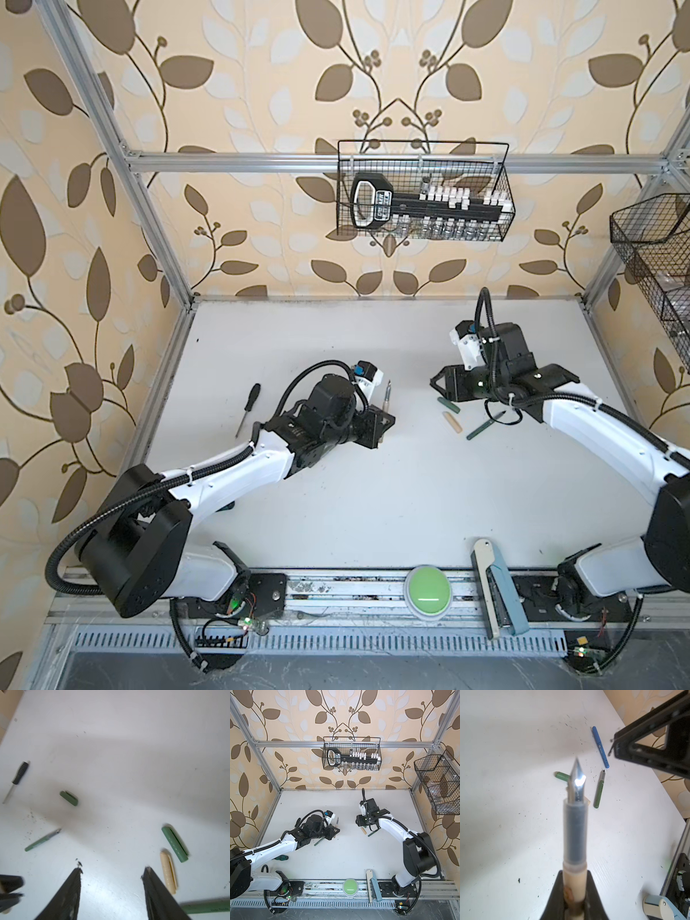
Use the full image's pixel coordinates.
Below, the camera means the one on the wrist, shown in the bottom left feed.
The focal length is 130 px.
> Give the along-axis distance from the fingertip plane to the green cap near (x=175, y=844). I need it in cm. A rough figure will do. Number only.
10
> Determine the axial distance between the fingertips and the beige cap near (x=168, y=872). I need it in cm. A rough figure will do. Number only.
8
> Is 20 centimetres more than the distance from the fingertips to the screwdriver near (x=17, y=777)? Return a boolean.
False
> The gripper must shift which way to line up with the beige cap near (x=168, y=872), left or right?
right
